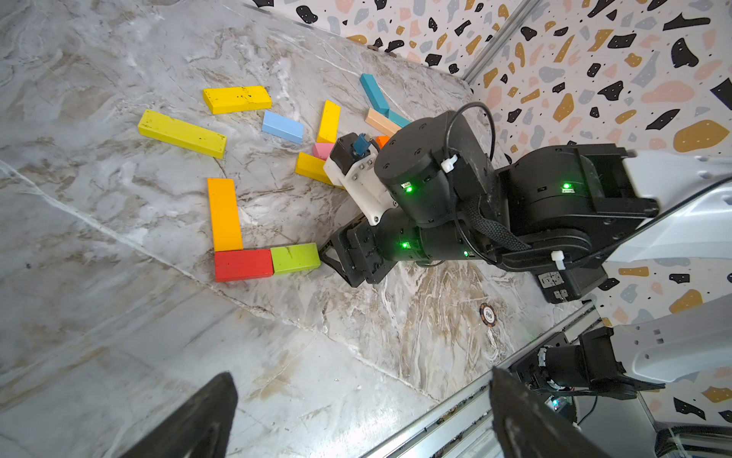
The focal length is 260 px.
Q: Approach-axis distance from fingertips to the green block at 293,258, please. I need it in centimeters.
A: 21.7 centimeters
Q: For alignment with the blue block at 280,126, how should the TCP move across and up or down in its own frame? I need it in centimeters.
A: Left by 12.3 centimeters and up by 5.4 centimeters
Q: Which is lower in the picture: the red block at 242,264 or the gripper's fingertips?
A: The gripper's fingertips
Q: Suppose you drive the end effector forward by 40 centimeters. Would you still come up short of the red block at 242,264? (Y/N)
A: N
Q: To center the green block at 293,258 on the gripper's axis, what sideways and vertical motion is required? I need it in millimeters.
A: Left by 85 millimeters and down by 80 millimeters
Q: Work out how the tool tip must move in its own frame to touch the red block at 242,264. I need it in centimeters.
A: Left by 13.5 centimeters, down by 6.9 centimeters and forward by 18.6 centimeters
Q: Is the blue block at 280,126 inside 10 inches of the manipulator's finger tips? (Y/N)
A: N
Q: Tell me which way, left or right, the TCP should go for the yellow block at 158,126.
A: Left
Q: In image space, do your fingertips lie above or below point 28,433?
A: Above
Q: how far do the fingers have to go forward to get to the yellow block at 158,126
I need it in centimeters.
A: 27.1 centimeters
